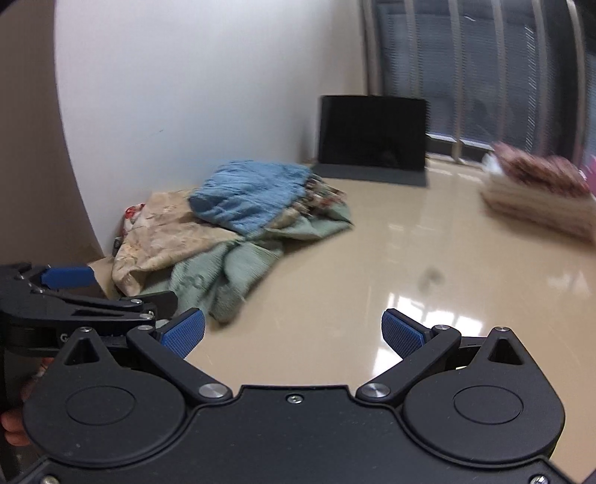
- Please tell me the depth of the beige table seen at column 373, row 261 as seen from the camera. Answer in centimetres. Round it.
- 32 centimetres
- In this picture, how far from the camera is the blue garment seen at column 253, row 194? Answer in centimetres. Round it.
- 41 centimetres
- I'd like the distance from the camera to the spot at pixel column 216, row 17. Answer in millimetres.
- 395 millimetres
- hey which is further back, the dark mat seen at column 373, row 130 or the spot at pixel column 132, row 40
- the dark mat seen at column 373, row 130
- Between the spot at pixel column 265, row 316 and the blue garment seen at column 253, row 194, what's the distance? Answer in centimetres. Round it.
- 21 centimetres
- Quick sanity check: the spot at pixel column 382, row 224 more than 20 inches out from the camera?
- no
